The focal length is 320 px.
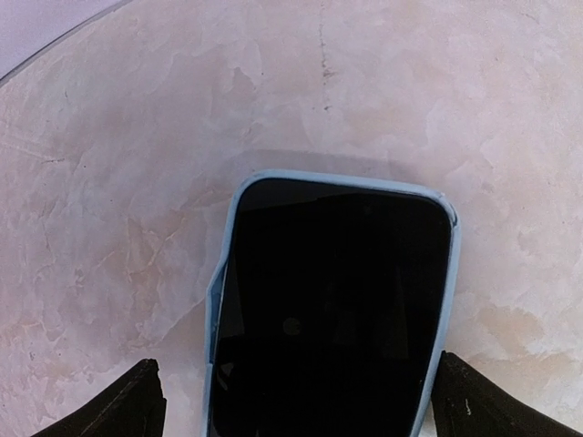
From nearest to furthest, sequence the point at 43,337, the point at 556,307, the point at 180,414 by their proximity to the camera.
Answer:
the point at 556,307, the point at 180,414, the point at 43,337

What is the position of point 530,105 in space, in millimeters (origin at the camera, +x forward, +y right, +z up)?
(98, 94, 45)

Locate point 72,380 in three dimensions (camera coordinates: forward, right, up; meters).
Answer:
(0.130, -0.118, -0.087)

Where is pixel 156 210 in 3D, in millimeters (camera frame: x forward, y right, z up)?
(127, -57, 4)

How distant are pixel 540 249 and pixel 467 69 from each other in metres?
0.074

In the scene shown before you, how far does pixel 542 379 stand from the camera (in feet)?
0.279

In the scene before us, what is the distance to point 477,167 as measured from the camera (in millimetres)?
101

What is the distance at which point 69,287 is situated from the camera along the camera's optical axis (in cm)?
13.5

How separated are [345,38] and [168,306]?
0.131m

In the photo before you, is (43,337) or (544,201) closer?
(544,201)

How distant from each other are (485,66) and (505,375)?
119 millimetres

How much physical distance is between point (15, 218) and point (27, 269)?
0.037 metres

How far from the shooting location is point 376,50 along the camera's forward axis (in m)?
0.114

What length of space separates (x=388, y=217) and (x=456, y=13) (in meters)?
0.100

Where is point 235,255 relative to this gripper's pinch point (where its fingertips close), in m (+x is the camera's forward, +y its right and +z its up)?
(0.011, -0.020, 0.039)

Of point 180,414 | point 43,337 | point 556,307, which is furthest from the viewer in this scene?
point 43,337

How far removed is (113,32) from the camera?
5.97 inches

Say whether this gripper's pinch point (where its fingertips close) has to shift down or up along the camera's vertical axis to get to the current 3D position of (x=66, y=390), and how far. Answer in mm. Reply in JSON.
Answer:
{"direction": "down", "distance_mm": 45}

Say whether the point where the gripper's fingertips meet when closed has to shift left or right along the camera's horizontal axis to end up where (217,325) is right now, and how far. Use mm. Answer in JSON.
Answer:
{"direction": "left", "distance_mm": 28}

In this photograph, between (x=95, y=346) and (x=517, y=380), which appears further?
(x=95, y=346)

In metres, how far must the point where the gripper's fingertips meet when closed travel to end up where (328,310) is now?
0.024

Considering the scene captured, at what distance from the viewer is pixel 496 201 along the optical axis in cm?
9.8

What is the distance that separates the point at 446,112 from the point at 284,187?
6.6cm

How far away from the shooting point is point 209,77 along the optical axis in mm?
129

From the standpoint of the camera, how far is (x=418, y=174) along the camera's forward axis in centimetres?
10.6

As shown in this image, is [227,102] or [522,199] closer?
[522,199]

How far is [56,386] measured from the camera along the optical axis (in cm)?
13.3
